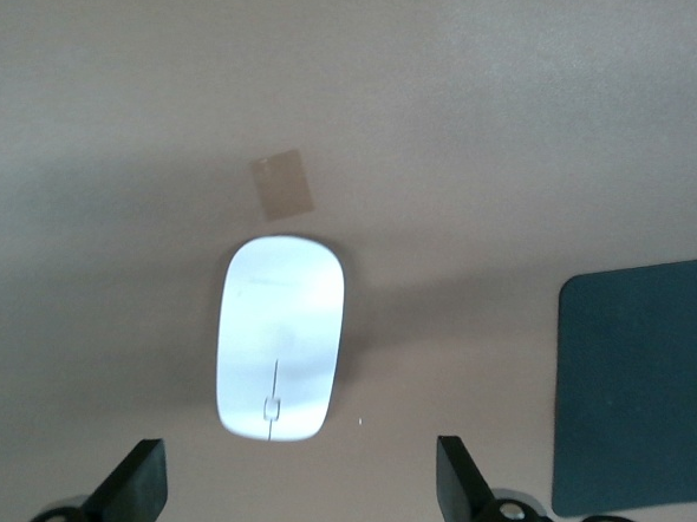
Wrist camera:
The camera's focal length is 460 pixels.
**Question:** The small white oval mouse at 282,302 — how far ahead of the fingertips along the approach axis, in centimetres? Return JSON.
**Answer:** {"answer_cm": 6.4}

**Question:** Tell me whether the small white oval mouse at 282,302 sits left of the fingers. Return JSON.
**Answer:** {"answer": true}

